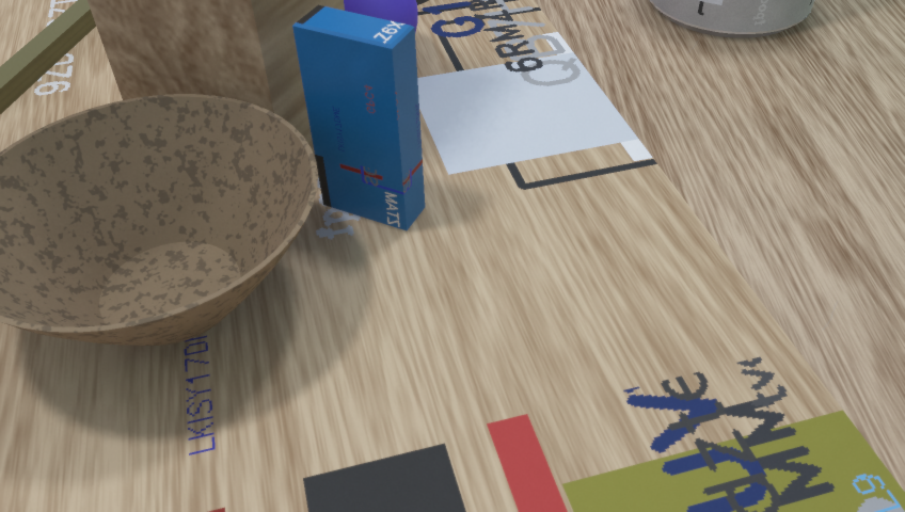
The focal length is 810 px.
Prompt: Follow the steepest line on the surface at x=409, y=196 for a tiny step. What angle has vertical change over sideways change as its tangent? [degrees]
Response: 90°

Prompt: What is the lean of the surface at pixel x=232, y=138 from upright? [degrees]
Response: 34°

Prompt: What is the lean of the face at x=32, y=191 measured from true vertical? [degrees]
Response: 35°

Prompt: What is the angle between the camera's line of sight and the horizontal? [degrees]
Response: 44°

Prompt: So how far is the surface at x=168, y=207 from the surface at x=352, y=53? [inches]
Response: 3 inches

